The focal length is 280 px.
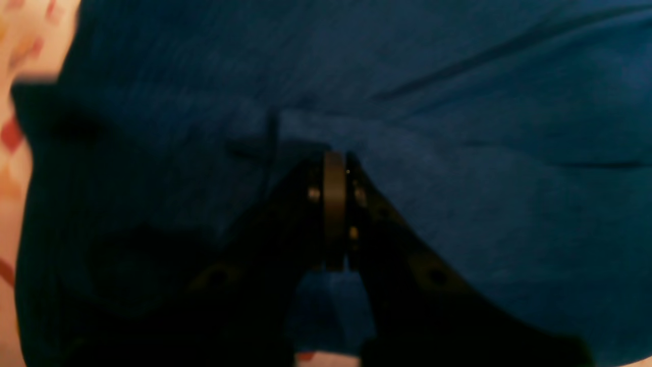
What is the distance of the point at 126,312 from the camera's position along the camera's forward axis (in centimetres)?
11.4

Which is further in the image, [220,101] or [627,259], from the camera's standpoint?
[627,259]

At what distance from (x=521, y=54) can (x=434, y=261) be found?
13.6 cm

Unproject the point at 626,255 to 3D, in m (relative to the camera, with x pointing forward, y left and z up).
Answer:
(0.147, -0.161, -0.038)

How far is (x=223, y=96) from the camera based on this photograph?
4.71 inches

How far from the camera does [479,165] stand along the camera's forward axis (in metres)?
0.137

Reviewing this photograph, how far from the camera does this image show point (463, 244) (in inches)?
5.33

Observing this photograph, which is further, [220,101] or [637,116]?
[637,116]

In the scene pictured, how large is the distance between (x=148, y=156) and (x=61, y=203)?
0.127ft

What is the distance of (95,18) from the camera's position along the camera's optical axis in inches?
4.47

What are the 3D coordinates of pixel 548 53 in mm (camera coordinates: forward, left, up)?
(144, -115, 70)

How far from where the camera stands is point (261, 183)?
121 mm

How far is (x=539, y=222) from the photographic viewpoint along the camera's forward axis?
14.1 cm

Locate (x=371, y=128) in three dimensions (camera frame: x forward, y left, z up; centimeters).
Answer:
(12.9, -1.9, 2.7)

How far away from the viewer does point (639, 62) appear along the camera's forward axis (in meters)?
0.152

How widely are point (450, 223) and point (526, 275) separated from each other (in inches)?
2.01

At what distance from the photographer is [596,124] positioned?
0.147 meters

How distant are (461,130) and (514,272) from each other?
0.252 ft

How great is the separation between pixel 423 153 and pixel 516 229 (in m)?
0.063

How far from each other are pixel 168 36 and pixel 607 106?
22.3 cm

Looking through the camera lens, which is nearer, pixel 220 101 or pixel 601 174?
pixel 220 101
